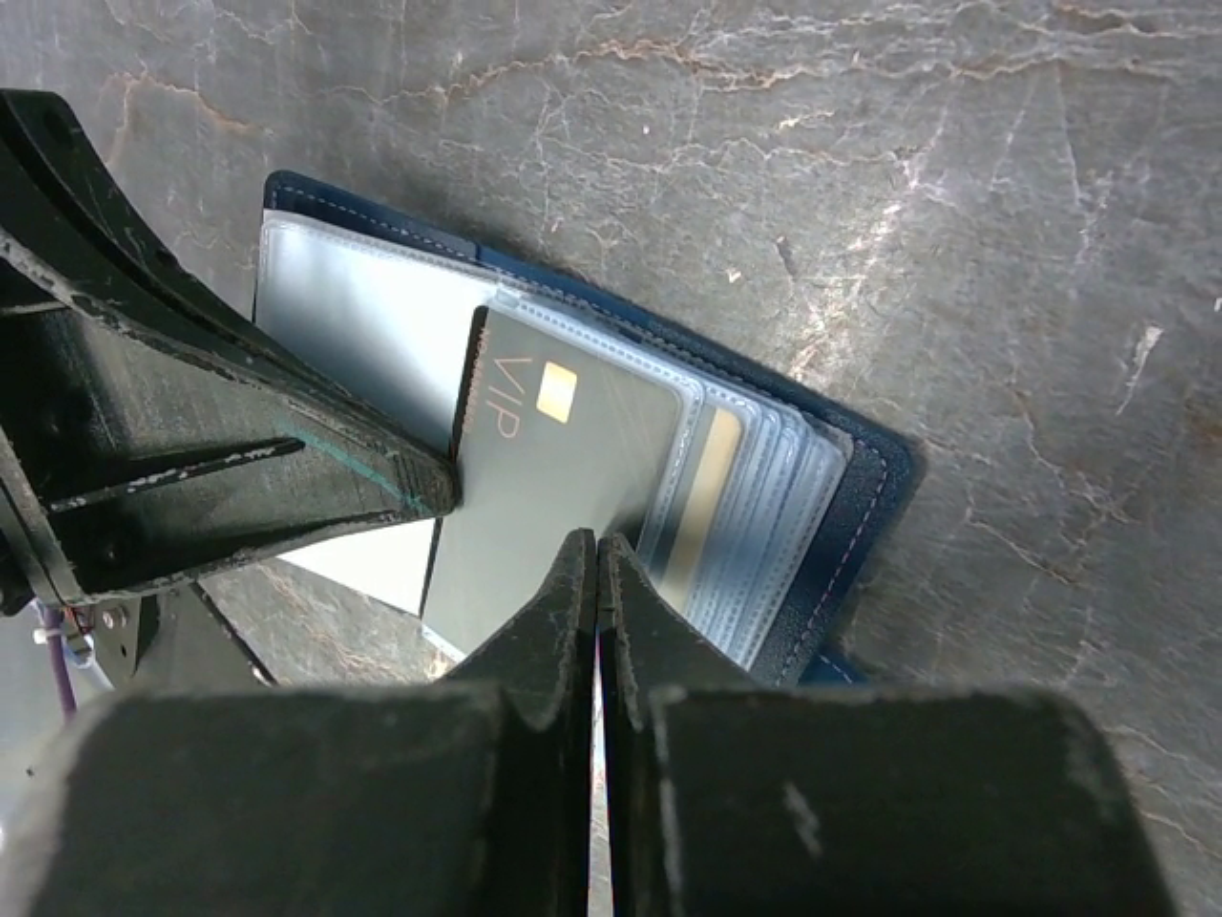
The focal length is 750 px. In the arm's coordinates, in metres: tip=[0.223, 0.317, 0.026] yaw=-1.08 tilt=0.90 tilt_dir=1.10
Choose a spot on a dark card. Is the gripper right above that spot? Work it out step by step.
Dark card: pixel (566, 434)
Spot straight below the gripper: (645, 528)
Gap right in the image: about -0.011 m
Gap up in the image: about 0.022 m
Image right, in the arm's axes = (cos(yaw), sin(yaw)) = (cos(-1.08), sin(-1.08)) = (0.471, -0.882)
Image up, in the arm's axes = (-sin(yaw), cos(yaw)) = (0.882, 0.471)
Move = gap right * image right + gap up * image up = -0.011 * (0.471, -0.882) + 0.022 * (0.882, 0.471) = (0.014, 0.020) m
Target = tip + move = (0.223, 0.317) + (0.014, 0.020) = (0.237, 0.337) m
Length of the move = sqrt(0.014^2 + 0.020^2) = 0.024 m
Lined up (within 0.02 m)? 0.024 >= 0.02, so no
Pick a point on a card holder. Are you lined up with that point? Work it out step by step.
Card holder: pixel (881, 476)
Spot straight below the gripper: (645, 528)
Gap right in the image: about 0.051 m
Gap up in the image: about 0.018 m
Image right, in the arm's axes = (cos(yaw), sin(yaw)) = (cos(-1.08), sin(-1.08)) = (0.471, -0.882)
Image up, in the arm's axes = (-sin(yaw), cos(yaw)) = (0.882, 0.471)
Move = gap right * image right + gap up * image up = 0.051 * (0.471, -0.882) + 0.018 * (0.882, 0.471) = (0.040, -0.037) m
Target = tip + move = (0.223, 0.317) + (0.040, -0.037) = (0.263, 0.280) m
Length of the move = sqrt(0.040^2 + (-0.037)^2) = 0.054 m
Lined up (within 0.02 m)? 0.054 >= 0.02, so no
